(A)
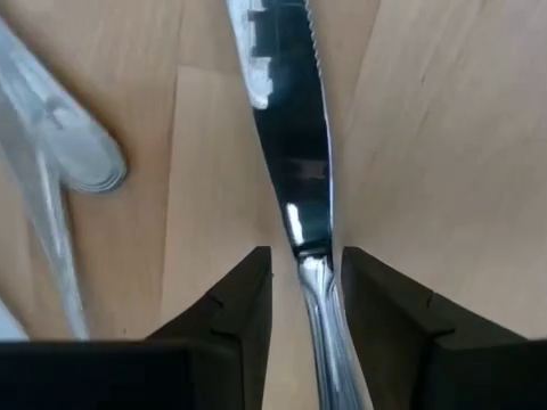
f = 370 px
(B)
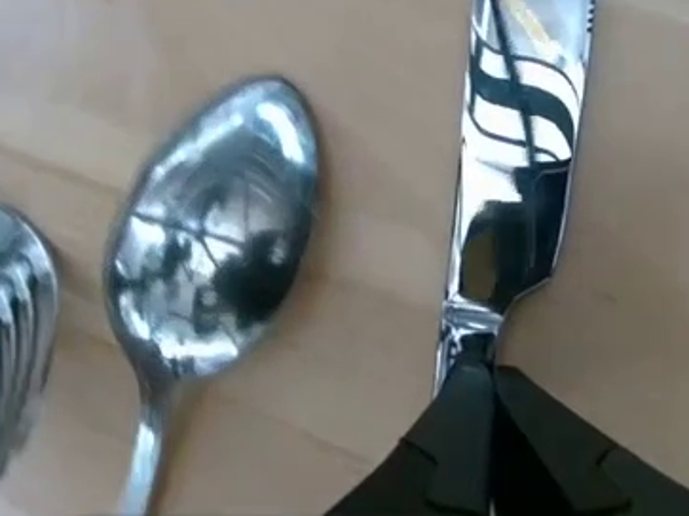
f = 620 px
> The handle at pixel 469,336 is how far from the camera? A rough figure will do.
11 centimeters from the camera.
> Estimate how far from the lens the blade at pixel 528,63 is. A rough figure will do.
About 10 centimeters from the camera.
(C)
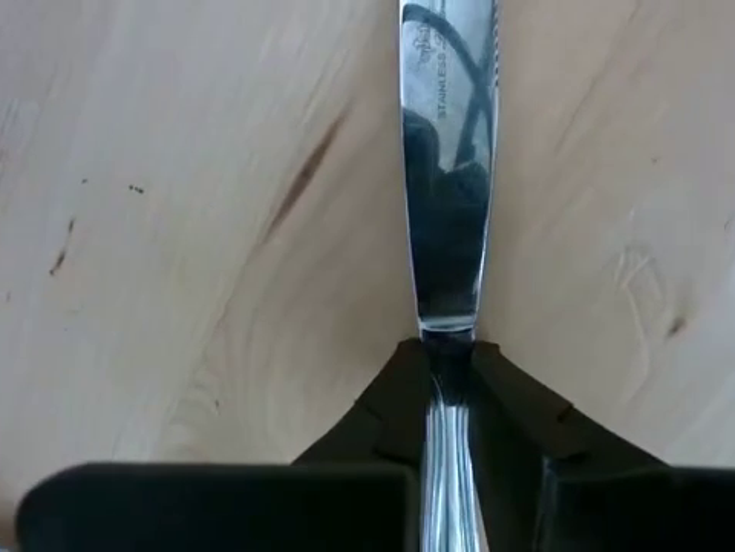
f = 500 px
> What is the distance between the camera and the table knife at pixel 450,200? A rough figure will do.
Depth: 9 centimeters.
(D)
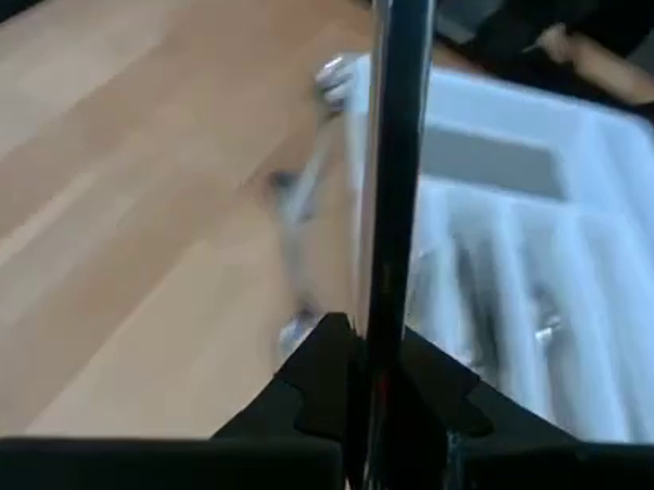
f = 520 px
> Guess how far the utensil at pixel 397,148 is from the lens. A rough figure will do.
The camera is 7 centimeters from the utensil at pixel 397,148.
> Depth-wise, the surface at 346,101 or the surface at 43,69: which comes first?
Going with the surface at 43,69.
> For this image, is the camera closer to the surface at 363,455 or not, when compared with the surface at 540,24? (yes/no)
yes
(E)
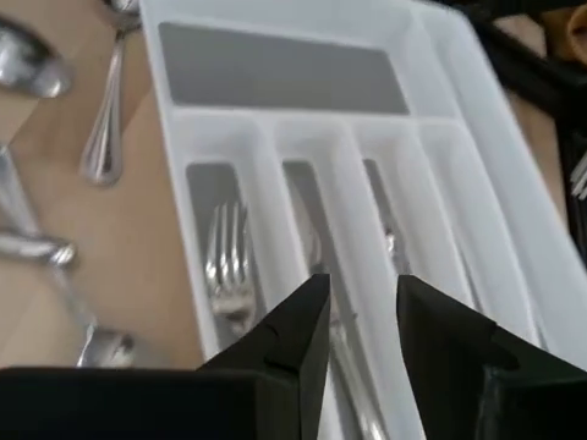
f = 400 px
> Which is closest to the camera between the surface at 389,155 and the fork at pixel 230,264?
The fork at pixel 230,264, it seems.
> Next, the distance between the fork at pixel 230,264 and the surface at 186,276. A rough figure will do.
The distance is about 3 centimeters.
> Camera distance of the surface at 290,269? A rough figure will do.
23 centimeters or so.
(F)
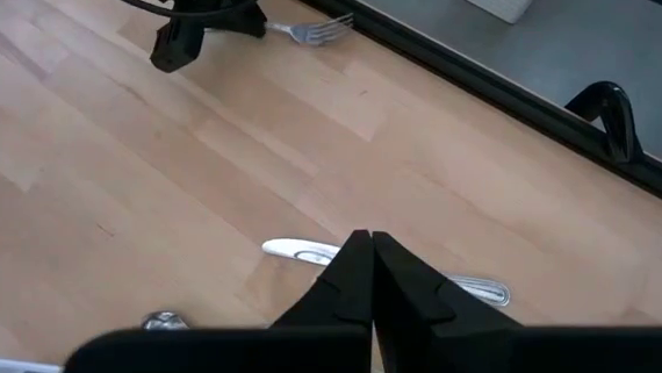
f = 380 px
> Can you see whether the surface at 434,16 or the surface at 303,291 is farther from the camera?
I think the surface at 434,16.
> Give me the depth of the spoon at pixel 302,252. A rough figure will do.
That's 34 centimeters.
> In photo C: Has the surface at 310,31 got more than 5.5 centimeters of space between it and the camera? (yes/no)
yes
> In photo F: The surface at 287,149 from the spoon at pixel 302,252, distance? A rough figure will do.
Estimated: 10 centimeters.
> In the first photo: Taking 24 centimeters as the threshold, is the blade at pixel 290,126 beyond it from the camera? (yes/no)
no
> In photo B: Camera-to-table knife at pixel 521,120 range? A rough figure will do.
Roughly 10 centimeters.
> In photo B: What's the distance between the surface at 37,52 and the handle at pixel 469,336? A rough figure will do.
About 11 centimeters, straight-line.
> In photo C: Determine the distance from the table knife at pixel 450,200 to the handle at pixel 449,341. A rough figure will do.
About 3 centimeters.
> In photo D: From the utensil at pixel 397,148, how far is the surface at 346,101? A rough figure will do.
My estimate is 41 centimeters.
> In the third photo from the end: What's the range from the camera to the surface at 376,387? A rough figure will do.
Maybe 8 centimeters.
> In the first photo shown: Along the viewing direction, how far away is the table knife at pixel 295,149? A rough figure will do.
Close to 10 centimeters.
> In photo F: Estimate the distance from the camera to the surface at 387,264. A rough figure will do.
About 8 centimeters from the camera.
